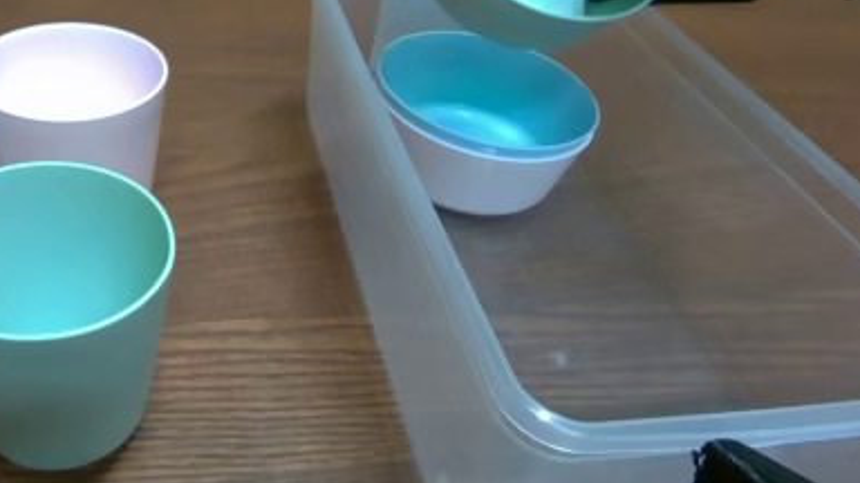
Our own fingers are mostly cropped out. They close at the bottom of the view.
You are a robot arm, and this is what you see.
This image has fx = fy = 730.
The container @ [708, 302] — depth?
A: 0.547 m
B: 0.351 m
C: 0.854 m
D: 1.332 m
B: 0.351 m
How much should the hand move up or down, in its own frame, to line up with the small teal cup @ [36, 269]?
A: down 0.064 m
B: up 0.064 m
A: down 0.064 m
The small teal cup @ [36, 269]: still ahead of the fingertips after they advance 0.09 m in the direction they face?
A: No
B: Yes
B: Yes
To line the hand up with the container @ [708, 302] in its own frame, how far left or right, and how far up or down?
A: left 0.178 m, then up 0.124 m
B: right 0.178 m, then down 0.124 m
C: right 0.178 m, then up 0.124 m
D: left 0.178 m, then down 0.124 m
B: right 0.178 m, then down 0.124 m
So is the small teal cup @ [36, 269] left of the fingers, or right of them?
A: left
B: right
A: left
